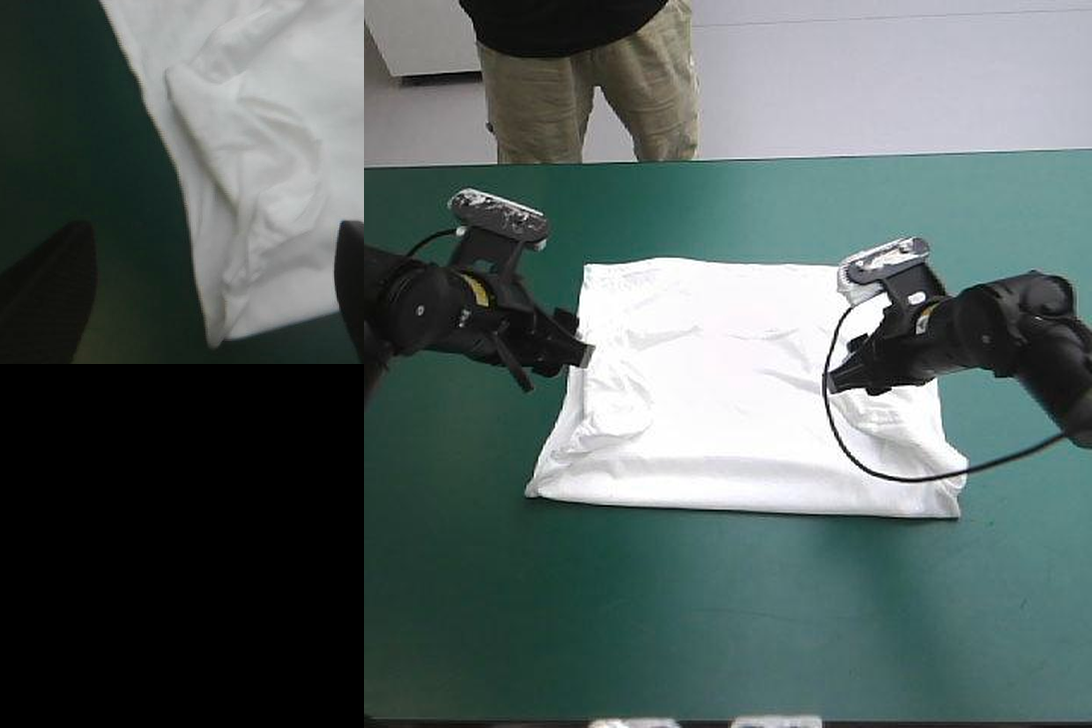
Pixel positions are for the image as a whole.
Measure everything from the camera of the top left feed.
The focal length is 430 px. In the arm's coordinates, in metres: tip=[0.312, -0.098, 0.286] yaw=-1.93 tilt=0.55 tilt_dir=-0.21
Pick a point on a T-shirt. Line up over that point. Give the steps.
T-shirt: pixel (306, 123)
Going straight down, the gripper lands at: (240, 230)
Error right in the image ≈ 0.049 m
Error up in the image ≈ 0.073 m
Image right, in the arm's axes = (cos(yaw), sin(yaw)) = (cos(-1.93), sin(-1.93)) = (-0.352, -0.936)
Image up, in the arm's axes = (-sin(yaw), cos(yaw)) = (0.936, -0.352)
Move = error right × image right + error up × image up = 0.049 × (-0.352, -0.936) + 0.073 × (0.936, -0.352) = (0.051, -0.072) m
New position = tip + move = (0.312, -0.098) + (0.051, -0.072) = (0.363, -0.170) m
Length of the move = √(0.051² + (-0.072)²) = 0.088 m
Already lined up (within 0.02 m)? 0.088 ≥ 0.02, so no
